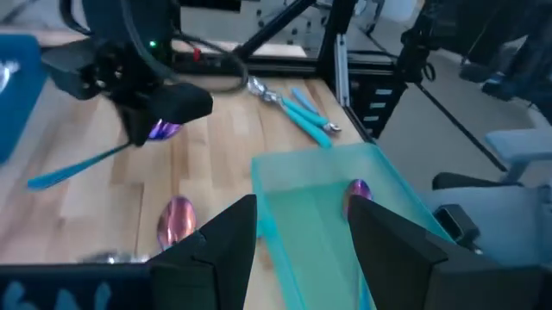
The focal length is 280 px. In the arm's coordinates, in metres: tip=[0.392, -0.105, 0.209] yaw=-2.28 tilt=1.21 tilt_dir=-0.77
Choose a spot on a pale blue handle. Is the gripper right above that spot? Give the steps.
Pale blue handle: at (313, 117)
Going straight down, the gripper lands: below the picture
Gap right in the picture ≈ 0.085 m
Gap up in the picture ≈ 0.364 m
Picture right, in the arm's axes = (cos(yaw), sin(yaw)) = (cos(-2.28), sin(-2.28)) = (-0.651, -0.759)
Picture up, in the arm's axes = (-sin(yaw), cos(yaw)) = (0.759, -0.651)
Move = gap right · picture right + gap up · picture up = 0.085 · (-0.651, -0.759) + 0.364 · (0.759, -0.651) = (0.221, -0.301) m
Target = tip + move = (0.392, -0.105) + (0.221, -0.301) = (0.613, -0.406) m
Length of the move = √(0.221² + (-0.301)²) = 0.373 m
Lined up (within 0.02 m)? 0.373 ≥ 0.02, so no
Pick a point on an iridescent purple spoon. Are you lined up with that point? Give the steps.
Iridescent purple spoon: at (357, 182)
Going straight down, the gripper lands: below the picture
Gap right in the picture ≈ 0.127 m
Gap up in the picture ≈ 0.195 m
Picture right, in the arm's axes = (cos(yaw), sin(yaw)) = (cos(-2.28), sin(-2.28)) = (-0.651, -0.759)
Picture up, in the arm's axes = (-sin(yaw), cos(yaw)) = (0.759, -0.651)
Move = gap right · picture right + gap up · picture up = 0.127 · (-0.651, -0.759) + 0.195 · (0.759, -0.651) = (0.065, -0.223) m
Target = tip + move = (0.392, -0.105) + (0.065, -0.223) = (0.457, -0.328) m
Length of the move = √(0.065² + (-0.223)²) = 0.232 m
Lined up (within 0.02 m)? 0.232 ≥ 0.02, so no
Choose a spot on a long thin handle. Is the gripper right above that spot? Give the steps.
Long thin handle: at (45, 181)
Going straight down, the gripper lands: below the picture
Gap right in the picture ≈ -0.269 m
Gap up in the picture ≈ 0.167 m
Picture right, in the arm's axes = (cos(yaw), sin(yaw)) = (cos(-2.28), sin(-2.28)) = (-0.651, -0.759)
Picture up, in the arm's axes = (-sin(yaw), cos(yaw)) = (0.759, -0.651)
Move = gap right · picture right + gap up · picture up = -0.269 · (-0.651, -0.759) + 0.167 · (0.759, -0.651) = (0.302, 0.095) m
Target = tip + move = (0.392, -0.105) + (0.302, 0.095) = (0.694, -0.010) m
Length of the move = √(0.302² + 0.095²) = 0.317 m
Lined up (within 0.02 m)? 0.317 ≥ 0.02, so no
